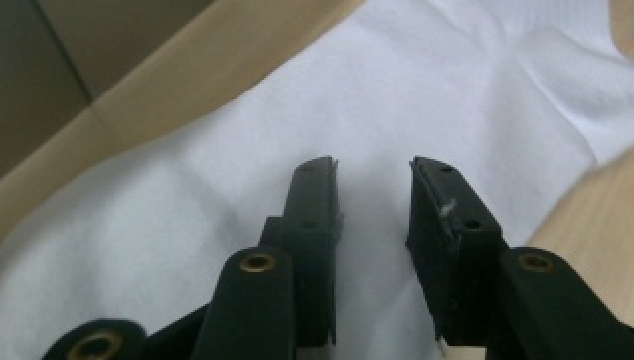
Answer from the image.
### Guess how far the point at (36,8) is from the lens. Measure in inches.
It's roughly 3.4 inches from the lens.

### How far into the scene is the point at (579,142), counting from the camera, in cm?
Depth: 13.1 centimeters.

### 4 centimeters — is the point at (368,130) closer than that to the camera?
No.

